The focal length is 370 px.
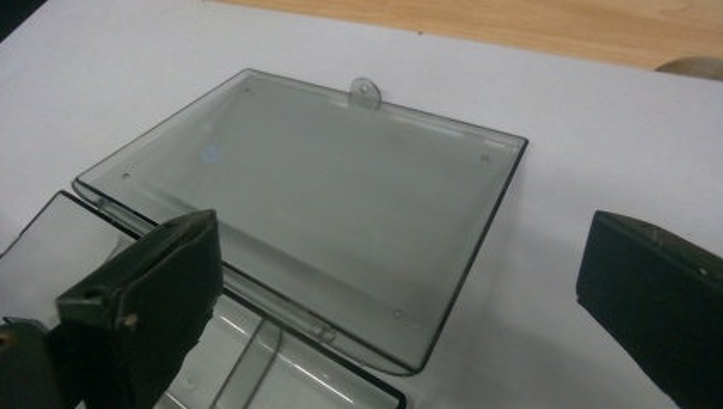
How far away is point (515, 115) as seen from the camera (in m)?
0.189

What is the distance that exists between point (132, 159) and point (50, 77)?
0.153 metres

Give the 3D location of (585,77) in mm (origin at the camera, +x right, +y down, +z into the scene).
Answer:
(116, -65, 190)

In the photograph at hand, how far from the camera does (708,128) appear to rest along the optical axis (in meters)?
0.163

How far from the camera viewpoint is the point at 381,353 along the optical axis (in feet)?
0.363

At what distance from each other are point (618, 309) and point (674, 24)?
229 mm

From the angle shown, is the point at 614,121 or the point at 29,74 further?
the point at 29,74

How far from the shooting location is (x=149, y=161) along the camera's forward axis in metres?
0.233

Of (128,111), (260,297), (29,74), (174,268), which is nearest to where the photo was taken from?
(174,268)

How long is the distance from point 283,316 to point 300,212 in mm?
76

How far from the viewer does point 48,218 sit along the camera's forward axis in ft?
0.557

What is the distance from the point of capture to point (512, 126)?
18.6 centimetres

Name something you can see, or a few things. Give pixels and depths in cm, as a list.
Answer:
- lid [316, 196]: 19.2 cm

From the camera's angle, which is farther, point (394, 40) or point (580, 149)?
point (394, 40)

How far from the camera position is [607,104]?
180 millimetres

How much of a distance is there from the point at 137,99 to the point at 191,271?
0.251 meters

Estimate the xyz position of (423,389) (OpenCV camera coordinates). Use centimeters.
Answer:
(2.4, 7.1, 14.1)

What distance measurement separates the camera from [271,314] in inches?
4.80
